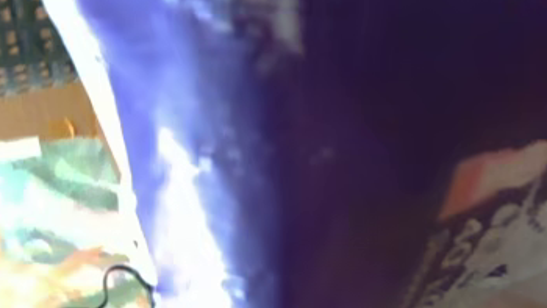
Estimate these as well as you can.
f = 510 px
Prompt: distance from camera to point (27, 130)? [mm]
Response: About 976mm

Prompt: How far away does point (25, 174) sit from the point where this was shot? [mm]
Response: About 1043mm

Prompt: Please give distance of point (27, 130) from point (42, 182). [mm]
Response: About 131mm

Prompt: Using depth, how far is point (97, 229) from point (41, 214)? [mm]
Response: About 118mm

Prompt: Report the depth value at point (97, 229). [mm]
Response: About 1131mm

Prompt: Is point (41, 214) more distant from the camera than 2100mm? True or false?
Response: False

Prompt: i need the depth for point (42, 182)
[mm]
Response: About 1058mm

